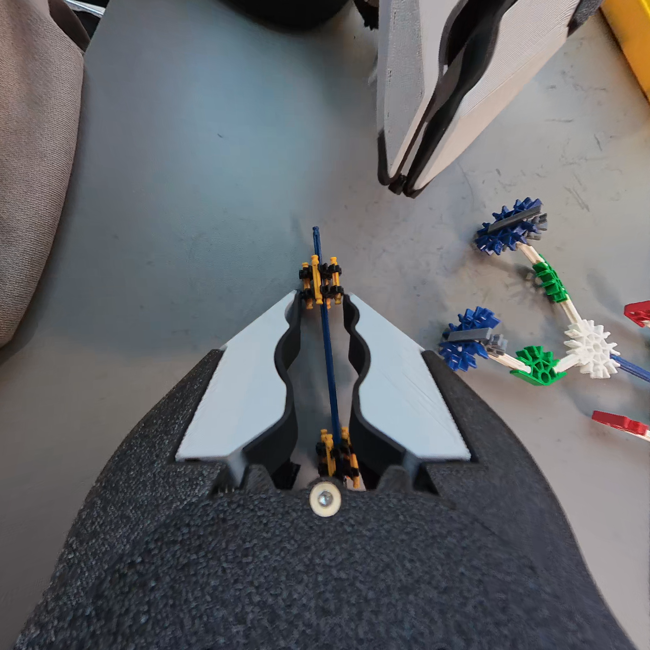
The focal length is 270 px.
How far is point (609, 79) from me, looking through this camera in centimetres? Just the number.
23.1
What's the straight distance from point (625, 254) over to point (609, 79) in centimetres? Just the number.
15.6
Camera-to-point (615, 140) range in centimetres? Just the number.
22.3
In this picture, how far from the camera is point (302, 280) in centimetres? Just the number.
15.8
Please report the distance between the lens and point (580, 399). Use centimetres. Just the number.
18.5
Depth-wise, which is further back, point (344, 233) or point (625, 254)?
point (625, 254)
